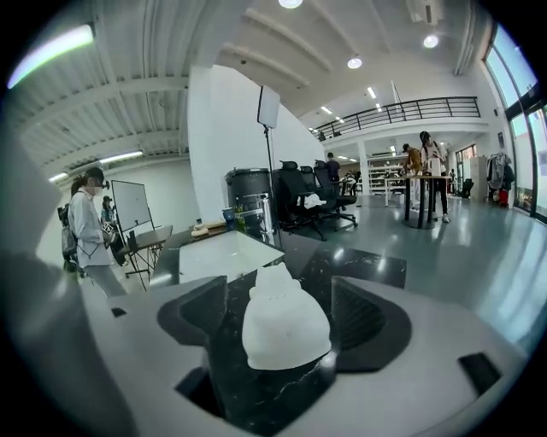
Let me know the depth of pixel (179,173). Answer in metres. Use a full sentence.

The distance between the lens and pixel (179,173) is 3.729 m.

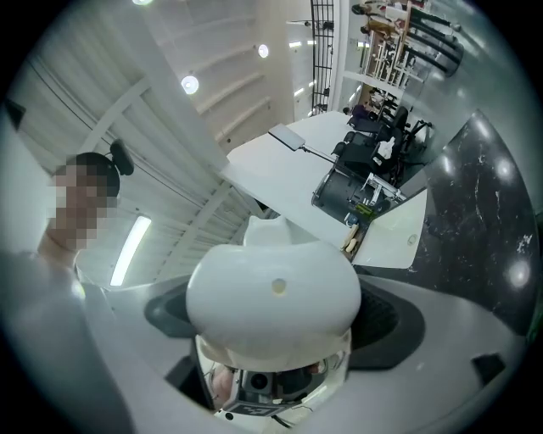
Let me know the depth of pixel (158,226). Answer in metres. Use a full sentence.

The distance between the lens and pixel (158,226) is 1.658 m.

